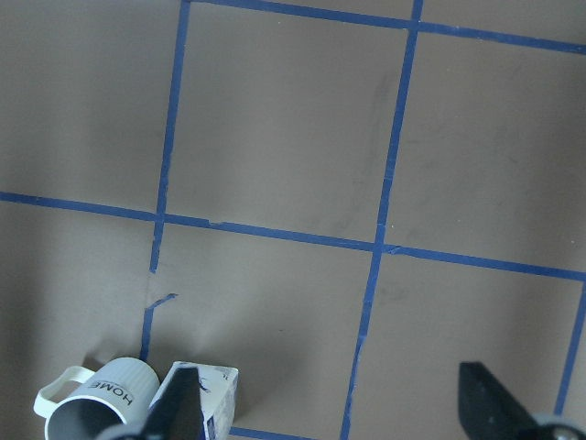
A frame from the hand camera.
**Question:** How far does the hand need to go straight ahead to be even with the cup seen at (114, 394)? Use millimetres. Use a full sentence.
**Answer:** Along the tool axis, the cup seen at (114, 394) sits beyond the tool tip by 237 mm.

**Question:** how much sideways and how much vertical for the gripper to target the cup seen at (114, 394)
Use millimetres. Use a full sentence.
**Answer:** In its own frame, the gripper should go toward the cup seen at (114, 394) by 187 mm to the left and 139 mm down.

